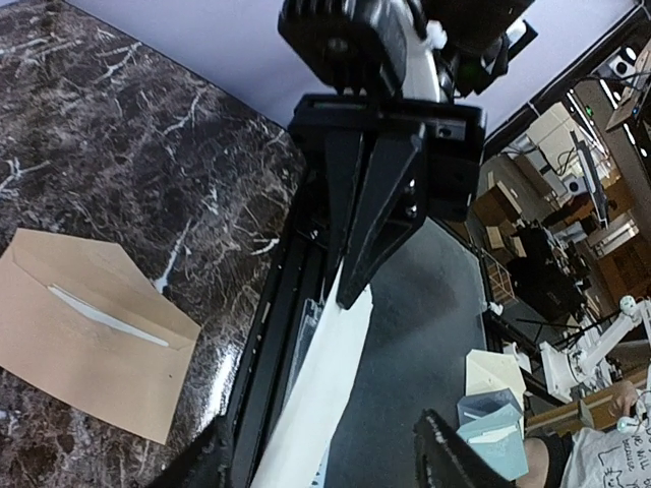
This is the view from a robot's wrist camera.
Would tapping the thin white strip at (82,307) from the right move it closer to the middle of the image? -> no
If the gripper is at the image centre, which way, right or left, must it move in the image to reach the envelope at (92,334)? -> left
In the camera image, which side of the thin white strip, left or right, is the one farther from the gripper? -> left
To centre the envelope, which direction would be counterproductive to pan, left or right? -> right
